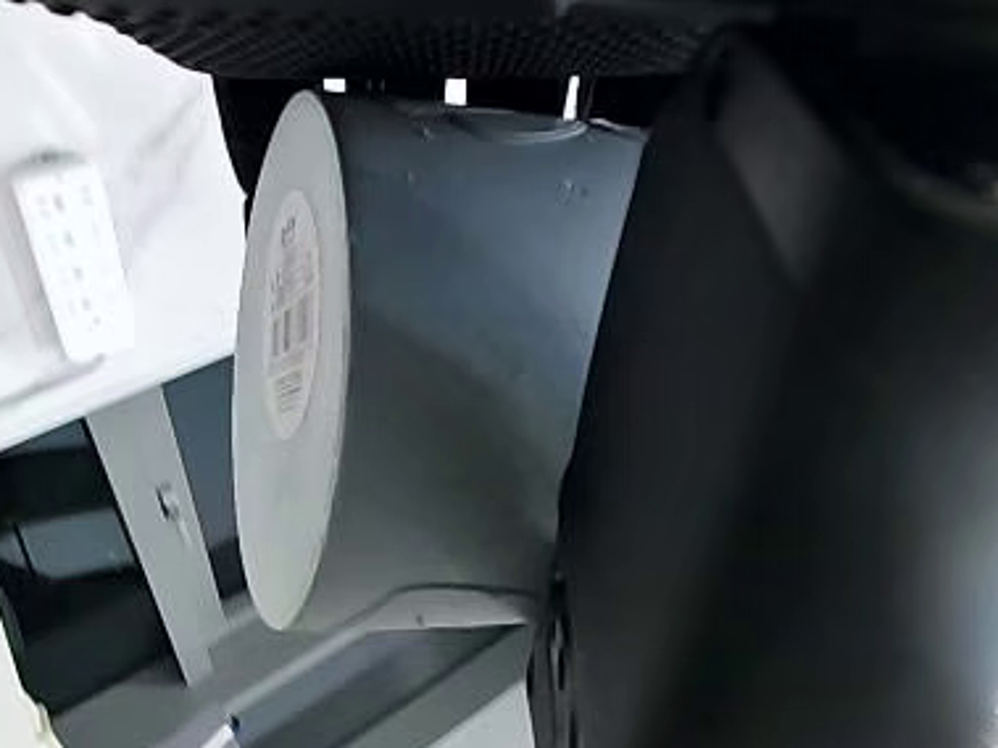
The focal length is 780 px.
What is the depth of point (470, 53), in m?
0.073
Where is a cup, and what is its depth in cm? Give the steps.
Position in the image: (414, 380)
Edge pixels: (389, 601), (456, 108)
Apparent size = sqrt((456 - 389)^2 + (601 - 108)^2) = 498 px
Actual size: about 5.3 cm
Depth = focal length * actual size / apparent size = 780 * 5.3 / 498 = 8.3 cm
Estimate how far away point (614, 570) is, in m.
0.064
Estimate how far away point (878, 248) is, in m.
0.042
